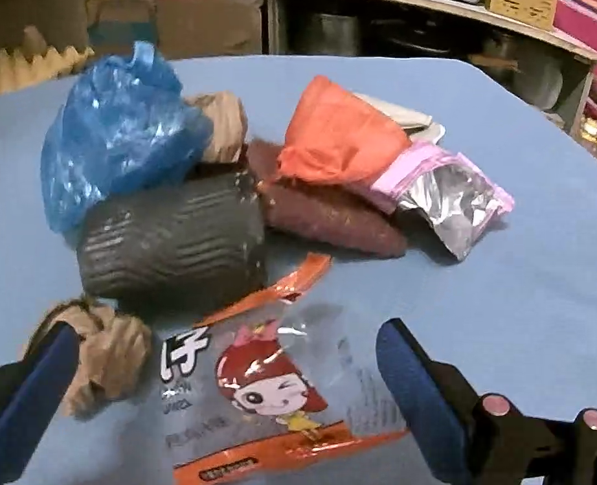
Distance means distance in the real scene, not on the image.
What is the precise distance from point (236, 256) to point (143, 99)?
8.0 cm

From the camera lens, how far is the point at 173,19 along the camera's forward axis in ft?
1.980

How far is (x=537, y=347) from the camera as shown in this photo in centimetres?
17.8

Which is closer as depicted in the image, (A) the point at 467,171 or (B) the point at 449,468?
(B) the point at 449,468

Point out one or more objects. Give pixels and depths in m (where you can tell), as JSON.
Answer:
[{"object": "clear snack wrapper", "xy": [269, 399]}, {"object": "blue plastic bag", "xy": [113, 134], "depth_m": 0.153}, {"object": "blue table", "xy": [514, 334], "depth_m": 0.184}, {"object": "orange wrapper", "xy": [338, 137], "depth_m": 0.197}, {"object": "crumpled brown paper ball", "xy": [103, 358], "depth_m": 0.123}, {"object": "pink foil pouch", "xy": [452, 192], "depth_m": 0.199}]

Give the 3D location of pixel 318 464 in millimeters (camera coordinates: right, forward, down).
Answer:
(11, 134, 83)

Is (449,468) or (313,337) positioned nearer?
(449,468)

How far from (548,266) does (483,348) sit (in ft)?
0.292

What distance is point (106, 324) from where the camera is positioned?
0.131 m

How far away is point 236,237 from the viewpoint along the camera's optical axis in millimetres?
151

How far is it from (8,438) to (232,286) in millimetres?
106

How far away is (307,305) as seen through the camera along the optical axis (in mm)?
189

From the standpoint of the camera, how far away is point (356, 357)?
0.560 ft

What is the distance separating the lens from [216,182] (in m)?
0.166

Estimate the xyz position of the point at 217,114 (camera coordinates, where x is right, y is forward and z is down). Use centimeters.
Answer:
(-4.9, 23.5, -7.9)

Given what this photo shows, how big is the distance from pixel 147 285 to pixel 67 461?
79mm

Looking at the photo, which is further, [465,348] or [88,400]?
[465,348]

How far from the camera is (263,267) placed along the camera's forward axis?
0.530 feet
